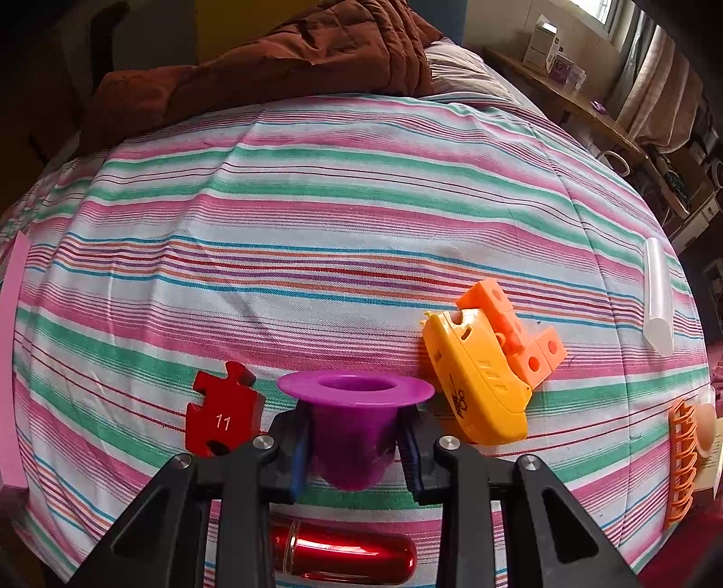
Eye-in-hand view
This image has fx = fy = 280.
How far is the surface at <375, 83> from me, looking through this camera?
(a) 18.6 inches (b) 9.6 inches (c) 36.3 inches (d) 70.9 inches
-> b
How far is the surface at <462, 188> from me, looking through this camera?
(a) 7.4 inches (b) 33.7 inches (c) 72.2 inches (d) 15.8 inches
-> a
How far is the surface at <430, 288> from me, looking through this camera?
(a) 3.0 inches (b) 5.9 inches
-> b
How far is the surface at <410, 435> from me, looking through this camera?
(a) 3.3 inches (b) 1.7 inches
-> a
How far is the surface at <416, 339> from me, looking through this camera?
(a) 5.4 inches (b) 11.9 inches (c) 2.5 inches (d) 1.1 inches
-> a
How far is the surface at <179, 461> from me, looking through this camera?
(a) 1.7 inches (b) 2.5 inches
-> b
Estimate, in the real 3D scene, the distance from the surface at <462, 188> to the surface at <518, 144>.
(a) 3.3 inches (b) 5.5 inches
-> b
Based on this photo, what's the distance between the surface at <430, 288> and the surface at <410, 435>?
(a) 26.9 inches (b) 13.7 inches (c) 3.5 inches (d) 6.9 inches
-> c
